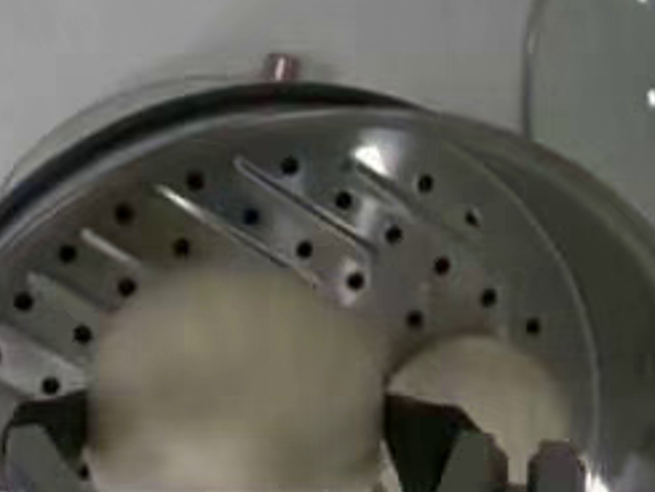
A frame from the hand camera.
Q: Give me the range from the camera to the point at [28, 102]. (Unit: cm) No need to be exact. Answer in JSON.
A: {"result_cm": 42}
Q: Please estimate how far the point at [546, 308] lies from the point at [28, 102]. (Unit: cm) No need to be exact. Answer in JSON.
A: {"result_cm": 26}
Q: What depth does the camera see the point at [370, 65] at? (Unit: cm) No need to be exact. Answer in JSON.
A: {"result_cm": 47}
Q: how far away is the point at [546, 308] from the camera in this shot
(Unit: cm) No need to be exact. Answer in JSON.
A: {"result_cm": 36}
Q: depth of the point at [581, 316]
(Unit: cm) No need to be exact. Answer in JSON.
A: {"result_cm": 37}
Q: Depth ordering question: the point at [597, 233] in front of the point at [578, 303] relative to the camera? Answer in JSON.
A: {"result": true}
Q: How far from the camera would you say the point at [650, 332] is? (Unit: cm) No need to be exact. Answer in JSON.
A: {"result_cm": 34}
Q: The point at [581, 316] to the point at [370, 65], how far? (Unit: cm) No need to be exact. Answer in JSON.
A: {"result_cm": 18}
